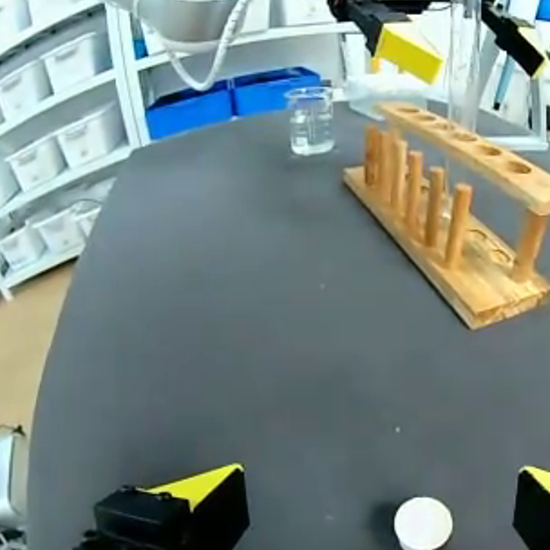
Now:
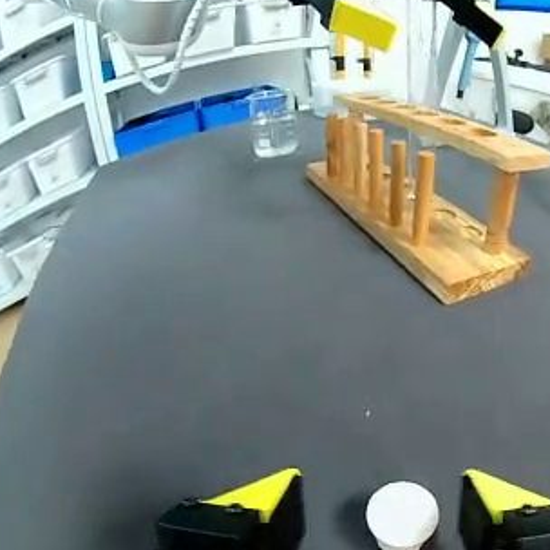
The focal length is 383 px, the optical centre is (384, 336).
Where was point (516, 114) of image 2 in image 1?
[549, 113]
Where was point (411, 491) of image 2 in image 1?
[431, 505]
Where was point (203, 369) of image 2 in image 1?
[247, 378]
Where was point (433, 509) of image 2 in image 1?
[447, 521]
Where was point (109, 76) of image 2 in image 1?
[141, 54]
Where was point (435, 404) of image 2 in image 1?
[455, 424]
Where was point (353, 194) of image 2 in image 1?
[390, 207]
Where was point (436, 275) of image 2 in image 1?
[464, 301]
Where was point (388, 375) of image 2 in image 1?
[415, 394]
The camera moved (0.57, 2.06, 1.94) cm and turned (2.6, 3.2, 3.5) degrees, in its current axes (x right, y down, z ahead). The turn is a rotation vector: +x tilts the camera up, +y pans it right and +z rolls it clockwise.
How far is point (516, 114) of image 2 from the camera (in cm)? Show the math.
In image 1: (549, 113)
Lens distortion: too large to triangulate
Depth ≈ 163.5 cm
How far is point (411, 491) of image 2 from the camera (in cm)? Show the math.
In image 1: (431, 505)
Lens distortion: too large to triangulate
Depth ≈ 10.9 cm
